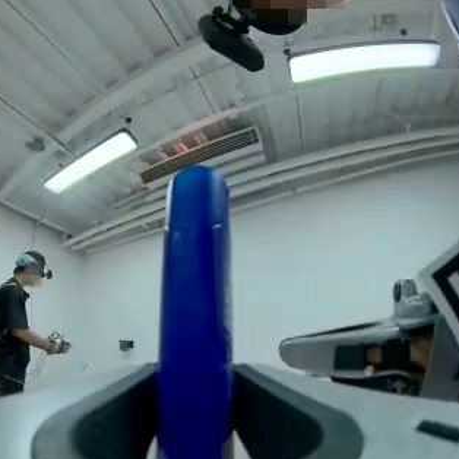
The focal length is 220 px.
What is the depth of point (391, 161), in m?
1.786
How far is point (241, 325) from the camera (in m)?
2.149
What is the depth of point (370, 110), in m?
1.609
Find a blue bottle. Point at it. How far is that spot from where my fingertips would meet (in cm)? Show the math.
Where the fingertips would meet: pixel (215, 355), depth ≈ 11.0 cm
Blue bottle: pixel (193, 364), depth ≈ 7.3 cm
Forward = object depth - fingertip depth = 7.3 - 11.0 = -3.7 cm
Right of the fingertips ≈ -1.0 cm
Down from the fingertips ≈ -1.4 cm
Straight-line distance = √(forward² + right² + down²) = √((-3.7)² + (-1.0)² + (-1.4)²) = 4.1 cm
